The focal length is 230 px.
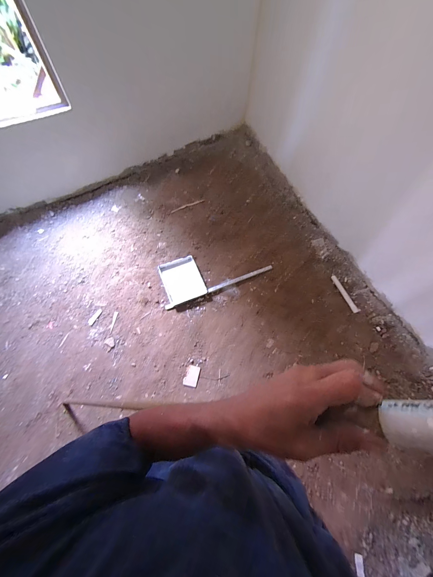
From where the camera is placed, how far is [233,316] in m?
1.652

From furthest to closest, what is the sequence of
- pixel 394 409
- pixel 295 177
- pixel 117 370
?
pixel 295 177 → pixel 117 370 → pixel 394 409

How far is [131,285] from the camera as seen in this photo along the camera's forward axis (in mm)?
1803

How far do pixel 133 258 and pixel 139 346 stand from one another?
2.550ft

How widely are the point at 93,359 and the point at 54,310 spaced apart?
47.9 cm

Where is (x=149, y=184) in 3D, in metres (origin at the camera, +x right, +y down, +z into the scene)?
(-0.688, -1.063, 2.347)

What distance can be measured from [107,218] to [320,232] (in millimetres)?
1951

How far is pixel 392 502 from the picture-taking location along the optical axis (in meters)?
1.211

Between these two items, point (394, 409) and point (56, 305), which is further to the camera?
point (56, 305)

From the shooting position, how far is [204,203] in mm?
2218

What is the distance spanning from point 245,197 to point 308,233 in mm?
693

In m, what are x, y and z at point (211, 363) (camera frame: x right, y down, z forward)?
(-0.033, 0.496, 1.511)

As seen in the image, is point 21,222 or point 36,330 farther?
point 21,222

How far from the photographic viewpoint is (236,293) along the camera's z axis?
5.698 feet

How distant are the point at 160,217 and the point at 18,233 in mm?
1203

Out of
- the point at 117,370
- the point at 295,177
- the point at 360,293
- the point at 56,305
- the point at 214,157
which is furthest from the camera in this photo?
the point at 214,157

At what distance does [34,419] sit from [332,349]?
1.918 m

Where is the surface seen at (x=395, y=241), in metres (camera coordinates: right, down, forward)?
(1.286, -0.339, 1.645)

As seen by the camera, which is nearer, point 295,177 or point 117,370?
point 117,370

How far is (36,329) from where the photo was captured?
1.534m

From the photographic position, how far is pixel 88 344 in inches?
60.59

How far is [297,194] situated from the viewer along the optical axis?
218.9 cm

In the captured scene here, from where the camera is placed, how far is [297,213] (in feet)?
7.023
